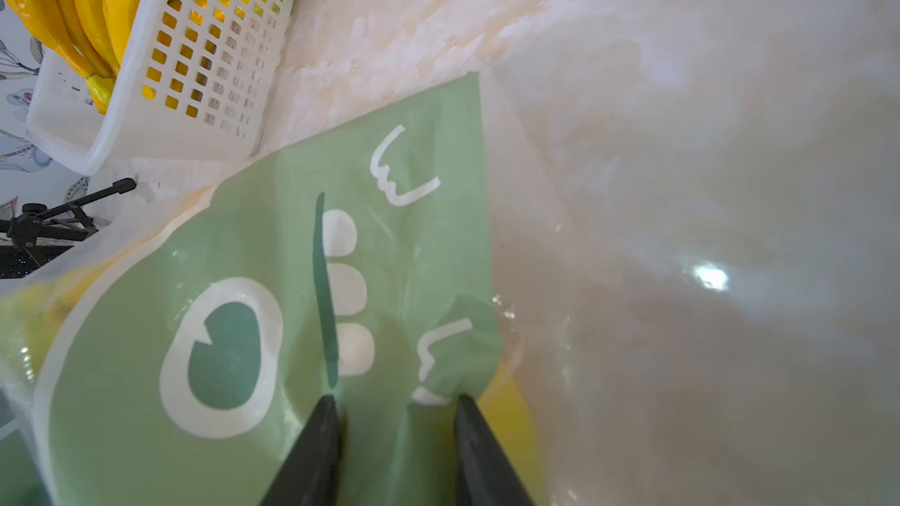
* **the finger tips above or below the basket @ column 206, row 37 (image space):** below
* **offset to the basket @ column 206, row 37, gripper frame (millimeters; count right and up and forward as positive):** -127, 78, 190
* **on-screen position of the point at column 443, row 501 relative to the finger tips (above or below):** below
